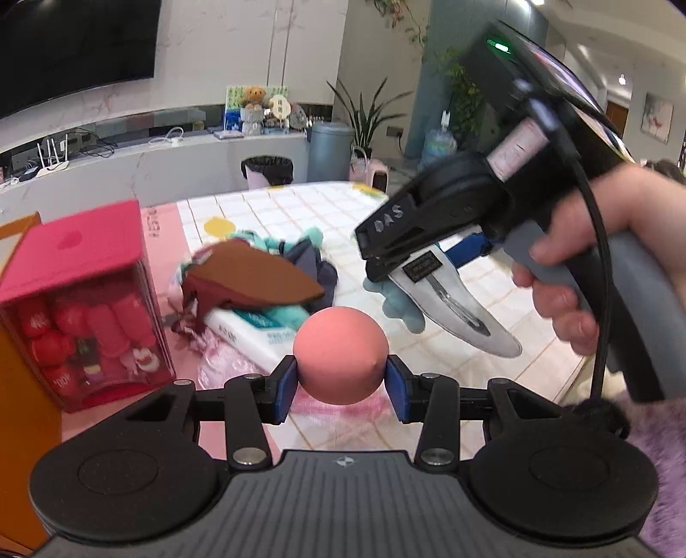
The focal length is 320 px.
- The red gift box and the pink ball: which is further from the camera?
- The red gift box.
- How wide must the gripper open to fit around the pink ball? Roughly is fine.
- 41 mm.
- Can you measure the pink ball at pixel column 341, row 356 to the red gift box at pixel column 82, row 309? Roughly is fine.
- 171 mm.
